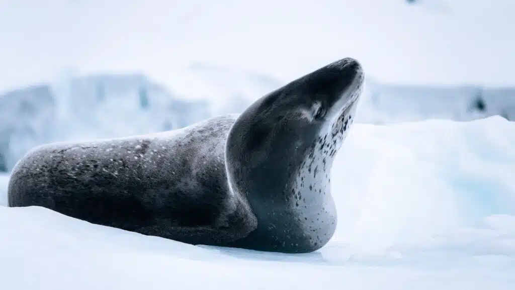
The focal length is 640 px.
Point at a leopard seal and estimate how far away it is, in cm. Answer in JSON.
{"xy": [211, 171], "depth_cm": 343.1}
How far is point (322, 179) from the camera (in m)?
3.166
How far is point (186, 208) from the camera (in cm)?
332.9
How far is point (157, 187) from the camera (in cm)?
334.0
